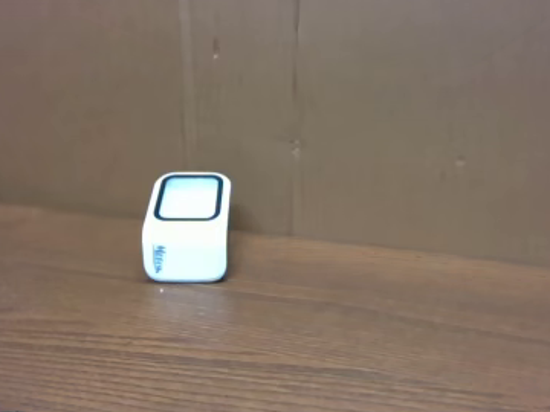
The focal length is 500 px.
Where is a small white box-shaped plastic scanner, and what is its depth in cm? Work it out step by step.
Position in the image: (187, 222)
Edge pixels: (144, 227), (226, 227)
Apparent span = 226 - 144 = 82 px
Actual span ~ 8.7 cm
Depth = focal length * actual span / apparent span = 500 * 8.7 / 82 = 53.0 cm
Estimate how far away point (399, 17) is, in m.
0.520
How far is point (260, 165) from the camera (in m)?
0.634
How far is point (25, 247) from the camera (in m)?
0.620
